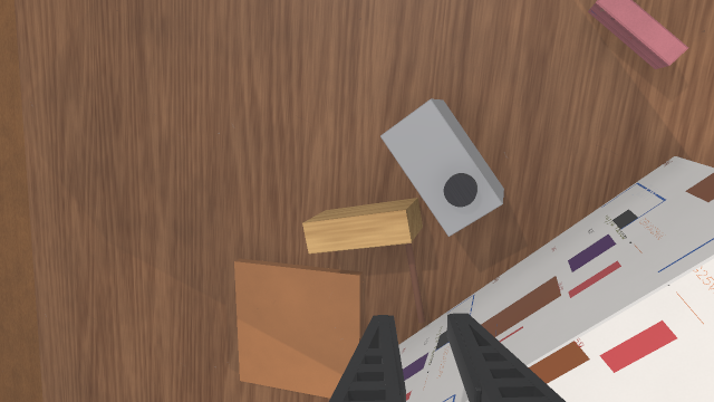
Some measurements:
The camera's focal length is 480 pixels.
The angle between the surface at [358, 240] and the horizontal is 0°.
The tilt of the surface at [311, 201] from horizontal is 0°.
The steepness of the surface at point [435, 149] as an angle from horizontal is 0°.
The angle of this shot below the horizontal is 69°.
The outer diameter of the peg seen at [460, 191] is 18 millimetres.
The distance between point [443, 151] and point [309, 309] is 174 millimetres.
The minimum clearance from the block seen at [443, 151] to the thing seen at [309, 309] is 84 millimetres.
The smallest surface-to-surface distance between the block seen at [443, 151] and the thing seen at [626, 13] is 98 millimetres.
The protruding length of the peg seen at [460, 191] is 8 millimetres.
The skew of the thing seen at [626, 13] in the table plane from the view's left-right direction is 41°.
